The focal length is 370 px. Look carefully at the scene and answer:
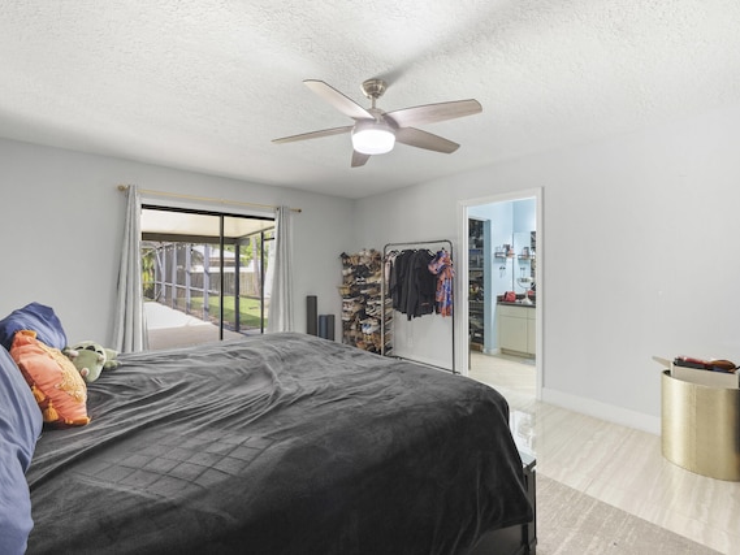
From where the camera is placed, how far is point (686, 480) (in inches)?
92.5

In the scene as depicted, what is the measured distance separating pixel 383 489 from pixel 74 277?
3.67 metres

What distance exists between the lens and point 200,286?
4.54 meters

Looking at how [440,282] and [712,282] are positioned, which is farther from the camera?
[440,282]

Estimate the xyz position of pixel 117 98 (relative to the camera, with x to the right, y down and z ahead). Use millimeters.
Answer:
(-1659, -1178, 2373)

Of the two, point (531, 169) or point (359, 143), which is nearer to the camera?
point (359, 143)

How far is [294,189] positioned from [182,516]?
14.9ft

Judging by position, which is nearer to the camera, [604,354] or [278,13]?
[278,13]

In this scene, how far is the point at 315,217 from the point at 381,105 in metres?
2.82

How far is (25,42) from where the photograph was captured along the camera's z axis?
5.85ft

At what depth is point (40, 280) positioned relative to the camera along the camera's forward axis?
3.23 meters

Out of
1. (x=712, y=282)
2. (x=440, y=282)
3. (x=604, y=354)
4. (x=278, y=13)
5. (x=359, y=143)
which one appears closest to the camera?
(x=278, y=13)

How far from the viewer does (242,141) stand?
3.17 m

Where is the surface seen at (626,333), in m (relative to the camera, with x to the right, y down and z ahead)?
(2.09, 0.46, 3.16)

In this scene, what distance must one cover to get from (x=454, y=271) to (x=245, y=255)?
267cm

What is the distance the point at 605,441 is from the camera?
286cm

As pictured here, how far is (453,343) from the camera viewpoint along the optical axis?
4337 millimetres

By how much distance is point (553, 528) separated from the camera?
190 centimetres

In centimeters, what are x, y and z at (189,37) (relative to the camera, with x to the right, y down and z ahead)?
(-89, -118, 178)

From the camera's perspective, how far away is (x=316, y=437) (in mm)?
1186

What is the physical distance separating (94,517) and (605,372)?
361 cm

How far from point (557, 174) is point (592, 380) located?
73.5 inches

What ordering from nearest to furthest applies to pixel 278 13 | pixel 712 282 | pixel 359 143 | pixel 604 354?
pixel 278 13 → pixel 359 143 → pixel 712 282 → pixel 604 354
